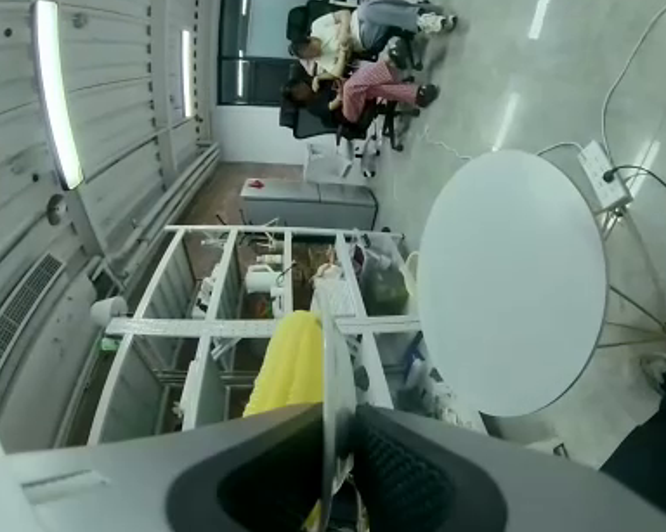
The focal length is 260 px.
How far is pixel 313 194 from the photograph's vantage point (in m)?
2.765

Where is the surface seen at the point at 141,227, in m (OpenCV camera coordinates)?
(-1.863, -0.385, 2.251)

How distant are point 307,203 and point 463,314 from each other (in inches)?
93.31

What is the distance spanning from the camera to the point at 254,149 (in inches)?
188.18

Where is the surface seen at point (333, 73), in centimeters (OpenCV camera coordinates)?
(-0.7, -158.8, 190.8)

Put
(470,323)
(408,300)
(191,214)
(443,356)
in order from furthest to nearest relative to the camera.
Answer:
1. (191,214)
2. (408,300)
3. (443,356)
4. (470,323)

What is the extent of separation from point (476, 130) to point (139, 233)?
9.290 feet

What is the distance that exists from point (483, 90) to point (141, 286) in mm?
3099

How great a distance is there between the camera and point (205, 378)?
1092 millimetres

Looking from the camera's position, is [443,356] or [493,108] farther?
[493,108]

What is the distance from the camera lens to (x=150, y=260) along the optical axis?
2.475 meters

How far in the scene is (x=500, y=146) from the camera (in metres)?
1.081

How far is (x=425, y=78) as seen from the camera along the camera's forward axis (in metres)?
1.722

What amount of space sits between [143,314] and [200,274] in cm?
125.8

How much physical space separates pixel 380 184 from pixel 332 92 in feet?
3.538

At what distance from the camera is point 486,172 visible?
0.422 meters

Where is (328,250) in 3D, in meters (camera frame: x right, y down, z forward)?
(-0.035, -0.125, 2.095)

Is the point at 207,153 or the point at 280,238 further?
the point at 207,153

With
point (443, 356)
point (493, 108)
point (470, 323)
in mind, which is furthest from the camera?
point (493, 108)

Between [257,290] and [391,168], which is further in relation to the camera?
[391,168]

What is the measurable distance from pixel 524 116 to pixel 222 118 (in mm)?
4978

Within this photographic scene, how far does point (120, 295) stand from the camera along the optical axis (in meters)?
1.883

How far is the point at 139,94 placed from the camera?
237.5cm
